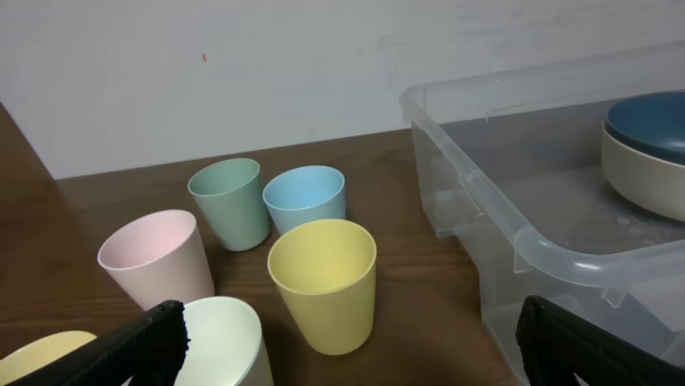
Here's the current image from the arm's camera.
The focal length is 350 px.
I'm trying to figure out where the yellow cup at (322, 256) is compared to the tips of the gripper fingers. Can you give me x, y, z in inches? The axes follow the camera: x forward, y left, z up.
=> (7.5, 0.7, -0.7)
